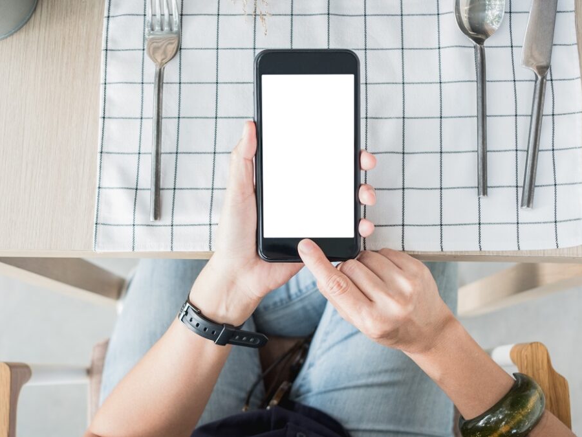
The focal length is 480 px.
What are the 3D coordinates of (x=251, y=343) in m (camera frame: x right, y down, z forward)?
(-0.05, 0.15, 0.58)

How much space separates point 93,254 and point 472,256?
17.1 inches

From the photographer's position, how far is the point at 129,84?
572mm

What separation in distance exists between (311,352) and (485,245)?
0.99 ft

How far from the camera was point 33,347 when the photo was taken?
1176mm

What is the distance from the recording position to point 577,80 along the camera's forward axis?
548 millimetres

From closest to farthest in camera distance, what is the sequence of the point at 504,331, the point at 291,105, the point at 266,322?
the point at 291,105 → the point at 266,322 → the point at 504,331

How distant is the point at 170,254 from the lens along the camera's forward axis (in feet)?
1.84

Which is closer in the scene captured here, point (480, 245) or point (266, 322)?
point (480, 245)

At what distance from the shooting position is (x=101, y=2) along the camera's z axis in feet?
1.93

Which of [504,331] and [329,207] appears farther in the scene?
[504,331]

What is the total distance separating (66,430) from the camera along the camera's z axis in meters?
1.15

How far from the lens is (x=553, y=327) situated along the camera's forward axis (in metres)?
1.15

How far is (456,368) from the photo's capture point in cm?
54

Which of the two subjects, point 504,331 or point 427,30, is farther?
point 504,331

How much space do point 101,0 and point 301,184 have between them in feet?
1.12

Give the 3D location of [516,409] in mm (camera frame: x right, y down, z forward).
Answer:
(250, 212, 529)

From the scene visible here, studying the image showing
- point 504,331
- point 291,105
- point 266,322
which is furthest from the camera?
point 504,331

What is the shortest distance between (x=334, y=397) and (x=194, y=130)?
1.30ft

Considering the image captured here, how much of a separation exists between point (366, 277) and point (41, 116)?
417 mm

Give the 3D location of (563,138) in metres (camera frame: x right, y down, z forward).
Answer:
(0.31, -0.09, 0.54)

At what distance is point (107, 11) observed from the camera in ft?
1.91

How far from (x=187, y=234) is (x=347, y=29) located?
305 millimetres
